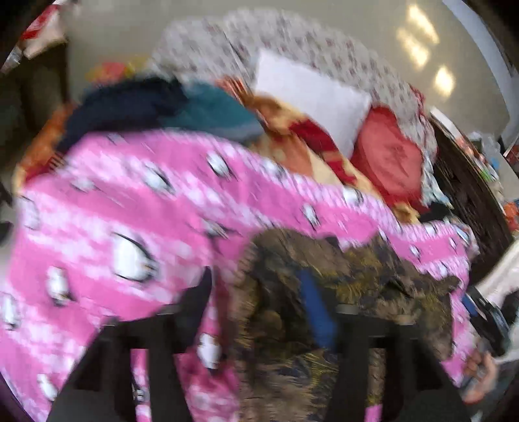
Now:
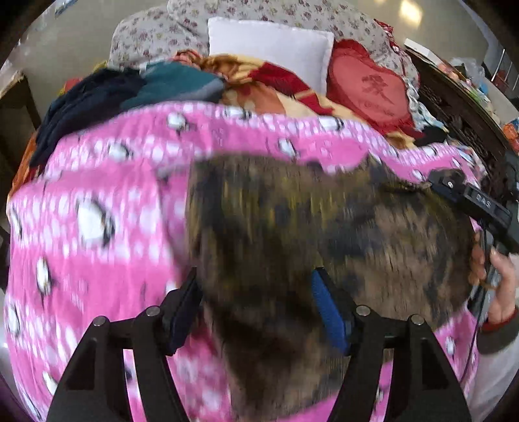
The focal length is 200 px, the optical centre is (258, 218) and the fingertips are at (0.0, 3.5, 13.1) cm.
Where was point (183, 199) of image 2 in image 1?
[230, 267]
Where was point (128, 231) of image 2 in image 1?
[170, 281]
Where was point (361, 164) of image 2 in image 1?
[370, 243]
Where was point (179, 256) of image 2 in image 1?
[220, 318]
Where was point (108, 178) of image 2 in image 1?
[149, 214]
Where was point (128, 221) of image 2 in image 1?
[172, 271]
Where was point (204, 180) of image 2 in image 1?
[258, 260]
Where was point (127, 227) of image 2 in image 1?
[170, 276]
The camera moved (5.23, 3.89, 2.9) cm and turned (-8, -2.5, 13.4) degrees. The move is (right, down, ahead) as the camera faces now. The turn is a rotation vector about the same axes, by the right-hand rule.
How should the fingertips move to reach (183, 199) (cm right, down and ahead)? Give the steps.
In image 1: (230, 267)
Lens distortion: small
Without the rotation = (230, 267) rotated by (8, 2.5, -13.4) degrees = (248, 242)
Shift in x = 248 - 183 = 65 px
Pixels from centre = 248 - 258 = -10 px
Depth = (focal length * move right - pixels from centre * move ahead) / shift = (200 * 5.23 - (-10) * 2.9) / 65 = (1046 - (-29)) / 65 = 1075 / 65 = 16.5 cm
Right of the camera ≈ -6.6 cm
Down from the camera ≈ -1.6 cm
Offset = (right, down, depth) - fingertips = (-6.6, -1.6, 16.5) - (0.0, 3.5, 13.1) = (-6.6, -5.1, 3.4) cm
Between the fingers? no
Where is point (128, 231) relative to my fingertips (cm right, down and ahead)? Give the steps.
In image 1: (170, 281)
Lens distortion: too large to triangulate
Estimated depth ≈ 14.3 cm
Right of the camera ≈ -11.0 cm
Down from the camera ≈ 1.1 cm
Offset = (right, down, depth) - fingertips = (-11.0, 1.1, 14.3) - (0.0, 3.5, 13.1) = (-11.0, -2.4, 1.2) cm
Between the fingers? no
